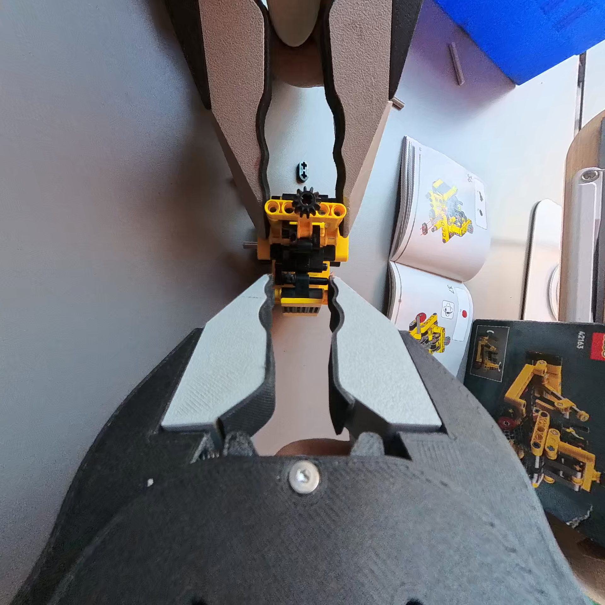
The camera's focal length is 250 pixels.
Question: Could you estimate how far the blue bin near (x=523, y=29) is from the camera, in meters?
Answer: about 0.253 m

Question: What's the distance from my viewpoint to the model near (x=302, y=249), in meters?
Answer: about 0.132 m

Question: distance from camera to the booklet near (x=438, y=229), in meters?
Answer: about 0.230 m

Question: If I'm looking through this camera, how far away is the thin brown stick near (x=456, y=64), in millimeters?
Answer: about 261 mm

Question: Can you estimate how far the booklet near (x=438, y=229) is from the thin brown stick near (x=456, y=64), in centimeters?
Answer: about 18.5 cm

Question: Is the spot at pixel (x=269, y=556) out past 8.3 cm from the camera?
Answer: no

